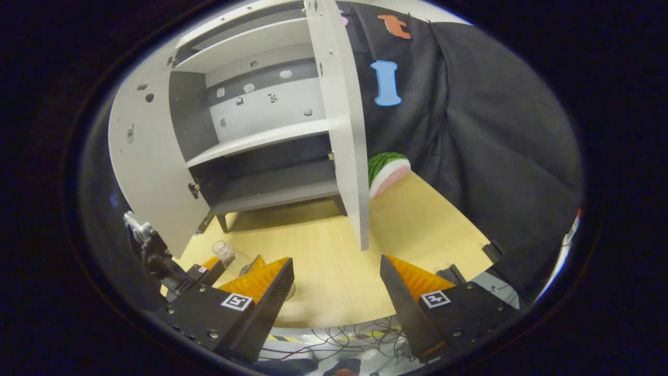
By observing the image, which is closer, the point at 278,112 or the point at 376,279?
the point at 376,279

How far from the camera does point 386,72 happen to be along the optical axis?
0.577 meters

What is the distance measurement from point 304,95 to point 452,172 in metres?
0.972

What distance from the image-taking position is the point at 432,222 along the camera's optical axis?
1.506ft

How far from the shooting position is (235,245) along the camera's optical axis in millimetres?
473

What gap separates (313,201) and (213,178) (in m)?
0.422

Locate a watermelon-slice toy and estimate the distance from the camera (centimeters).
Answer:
(388,169), 58.0 centimeters

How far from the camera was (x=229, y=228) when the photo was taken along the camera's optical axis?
547mm

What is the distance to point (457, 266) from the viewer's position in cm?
30.3

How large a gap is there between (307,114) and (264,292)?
690mm

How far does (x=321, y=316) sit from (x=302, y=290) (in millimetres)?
90

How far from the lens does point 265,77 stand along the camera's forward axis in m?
0.483

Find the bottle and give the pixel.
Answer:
[229, 256]

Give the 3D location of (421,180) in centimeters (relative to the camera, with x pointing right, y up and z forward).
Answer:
(38.4, 5.8, 66.0)

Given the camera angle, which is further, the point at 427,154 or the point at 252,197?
the point at 427,154

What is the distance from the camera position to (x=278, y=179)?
617 mm

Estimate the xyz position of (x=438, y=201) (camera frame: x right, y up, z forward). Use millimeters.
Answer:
(384, -41, 530)

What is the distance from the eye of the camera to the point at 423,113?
70.4cm
